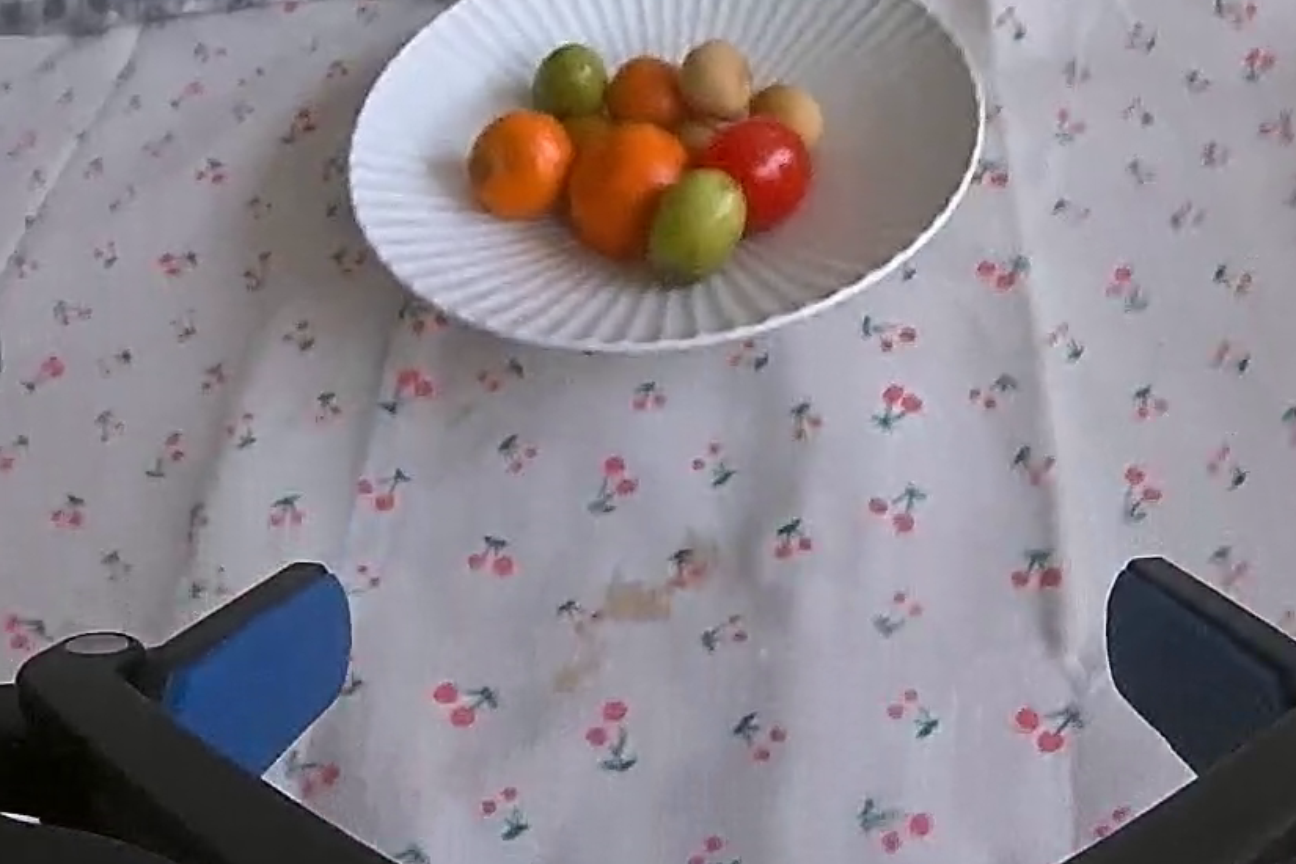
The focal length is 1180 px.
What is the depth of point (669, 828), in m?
0.27
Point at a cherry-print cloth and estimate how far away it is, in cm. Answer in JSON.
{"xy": [1248, 305], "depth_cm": 35.9}
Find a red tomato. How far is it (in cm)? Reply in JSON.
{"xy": [759, 157], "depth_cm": 36.6}
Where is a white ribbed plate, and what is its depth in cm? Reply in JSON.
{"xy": [820, 22], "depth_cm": 43.3}
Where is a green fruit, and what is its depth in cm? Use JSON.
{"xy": [698, 228], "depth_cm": 34.5}
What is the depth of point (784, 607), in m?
0.30
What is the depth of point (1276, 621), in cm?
28.7
